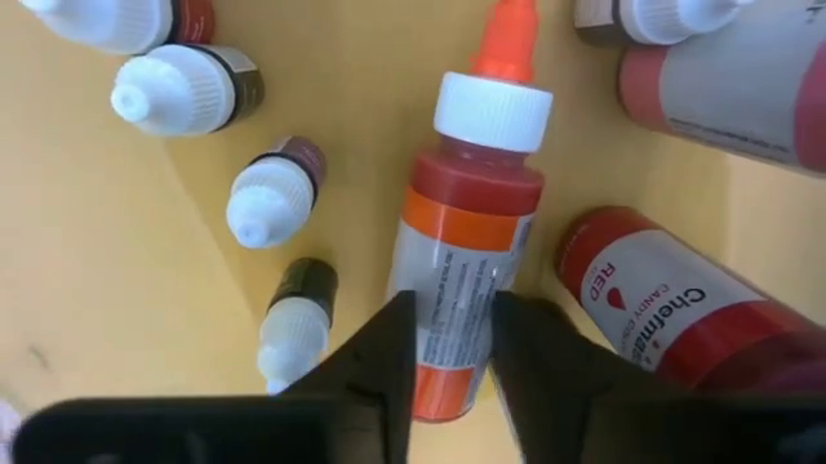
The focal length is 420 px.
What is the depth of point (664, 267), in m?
0.107
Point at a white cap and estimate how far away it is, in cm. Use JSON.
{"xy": [492, 111], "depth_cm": 9.1}
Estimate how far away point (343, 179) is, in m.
0.127
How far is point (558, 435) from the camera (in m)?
0.073
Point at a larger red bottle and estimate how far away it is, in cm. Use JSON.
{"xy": [474, 191], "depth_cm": 9.4}
